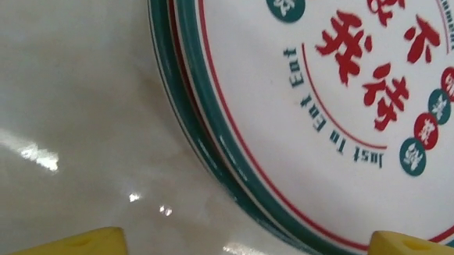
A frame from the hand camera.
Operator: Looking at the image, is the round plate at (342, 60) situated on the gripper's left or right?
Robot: Right
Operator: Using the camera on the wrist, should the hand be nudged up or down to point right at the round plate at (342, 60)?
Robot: Up
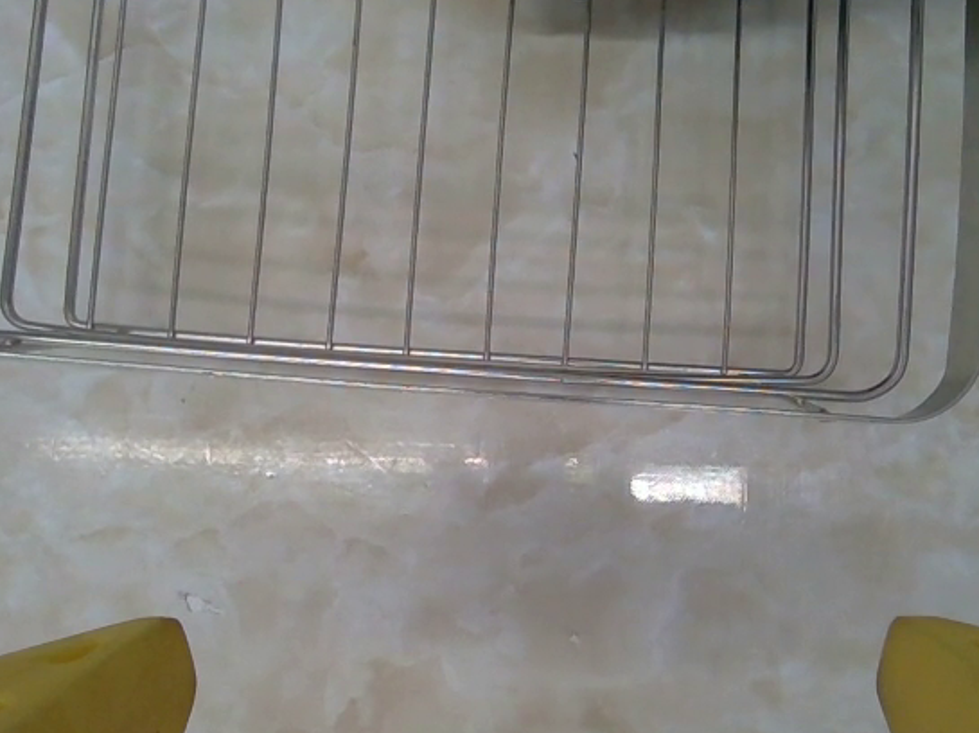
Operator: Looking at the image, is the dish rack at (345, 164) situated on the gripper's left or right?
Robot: Left
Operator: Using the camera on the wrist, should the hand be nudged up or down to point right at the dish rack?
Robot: Up
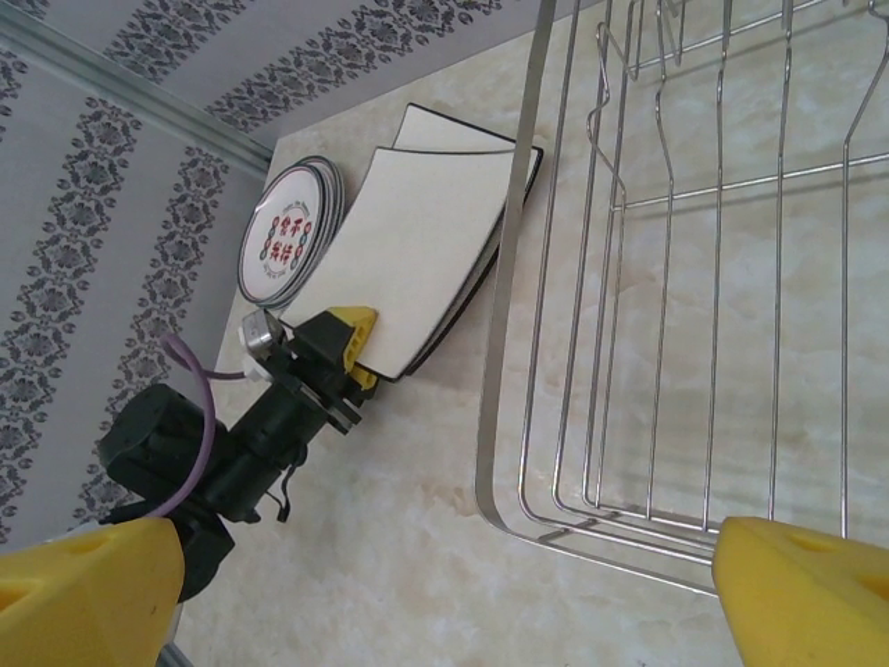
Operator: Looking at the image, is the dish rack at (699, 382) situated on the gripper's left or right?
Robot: Right
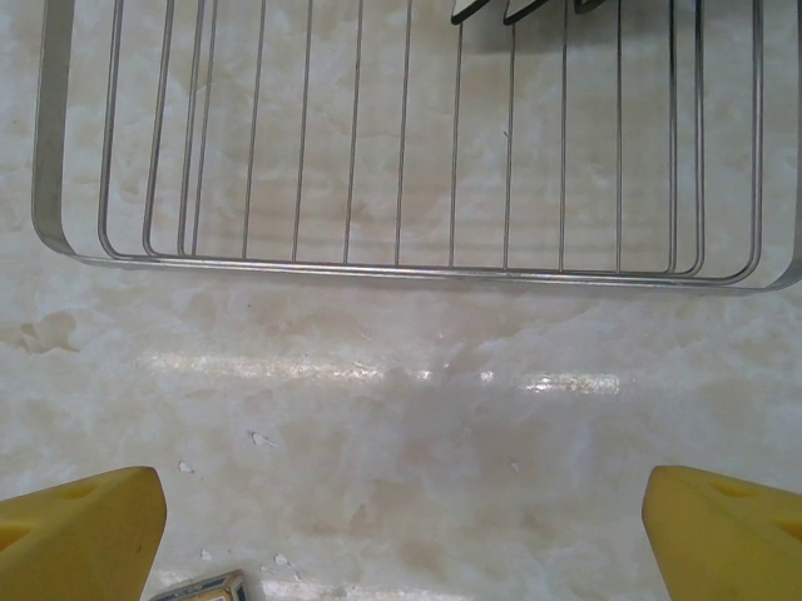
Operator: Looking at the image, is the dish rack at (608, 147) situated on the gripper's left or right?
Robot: Right
